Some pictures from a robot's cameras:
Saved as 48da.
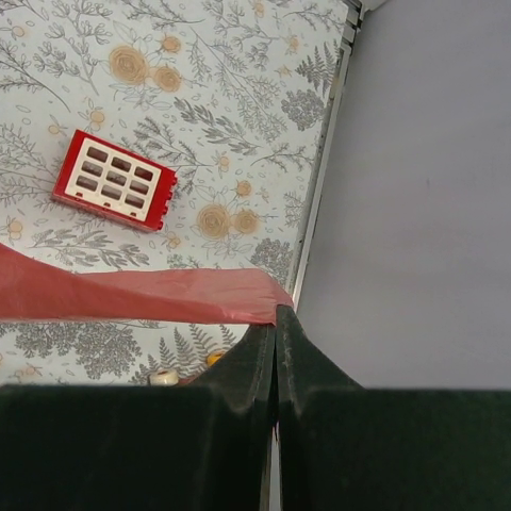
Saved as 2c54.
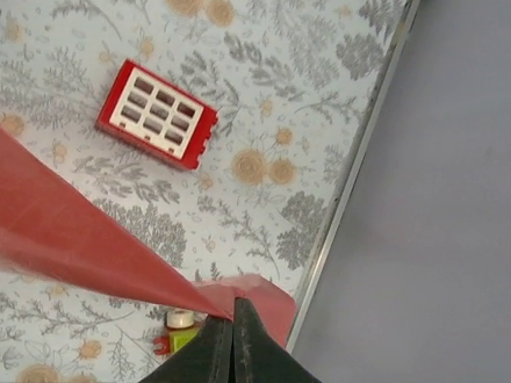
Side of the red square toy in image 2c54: left.
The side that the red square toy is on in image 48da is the left.
